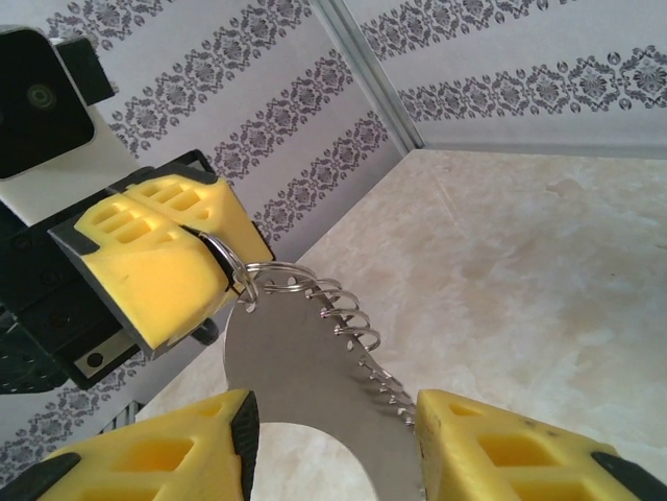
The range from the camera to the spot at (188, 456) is 64 millimeters.
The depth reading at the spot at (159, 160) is 667 millimeters.
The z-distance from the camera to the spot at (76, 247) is 121 millimeters.
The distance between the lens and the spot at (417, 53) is 660 millimeters.
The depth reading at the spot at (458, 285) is 471 millimeters.
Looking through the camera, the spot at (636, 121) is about 460 millimeters away.
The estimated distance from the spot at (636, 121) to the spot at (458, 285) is 274 millimeters.
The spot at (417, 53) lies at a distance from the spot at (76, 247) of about 663 millimeters.
